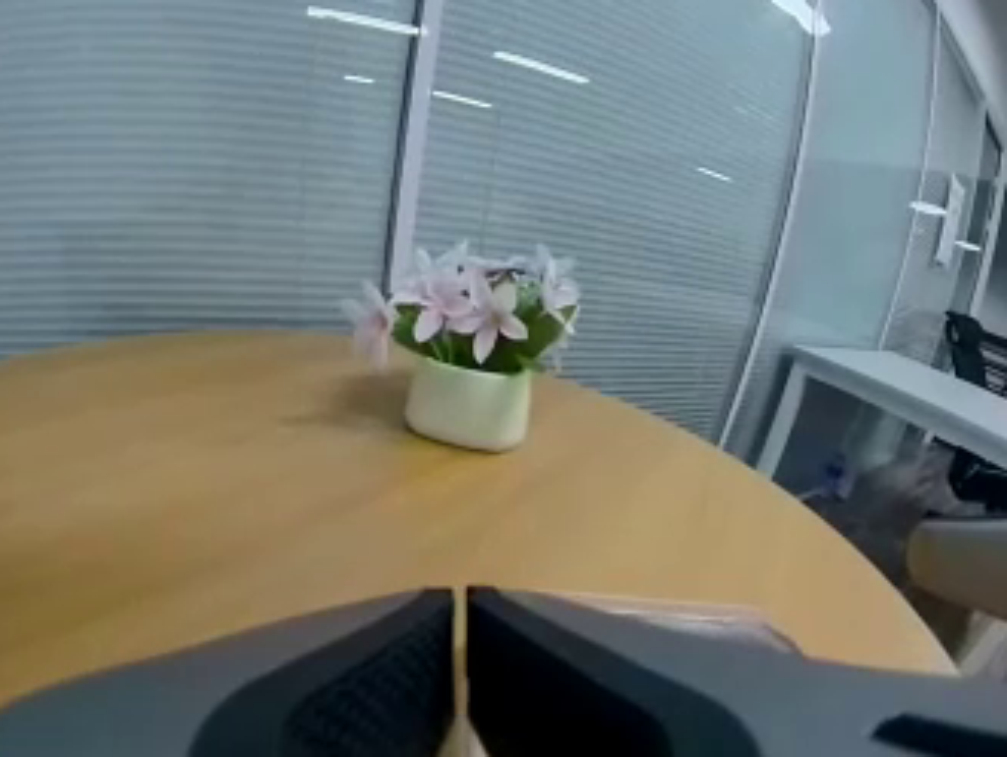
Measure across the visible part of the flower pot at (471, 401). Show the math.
Actual size ≈ 12.0 cm
Edges: (406, 397), (529, 416)
Size in the image = √((529 - 406)² + (416 - 397)²) = 124 px
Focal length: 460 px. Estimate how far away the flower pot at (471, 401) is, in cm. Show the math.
Distance = focal length × actual size / size in the image = 460 × 12.0 / 124 = 44.5 cm
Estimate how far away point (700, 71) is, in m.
0.85
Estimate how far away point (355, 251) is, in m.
0.75
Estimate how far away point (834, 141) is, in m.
1.09
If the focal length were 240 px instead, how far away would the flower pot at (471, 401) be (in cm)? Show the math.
Distance = focal length × actual size / size in the image = 240 × 12.0 / 124 = 23.2 cm
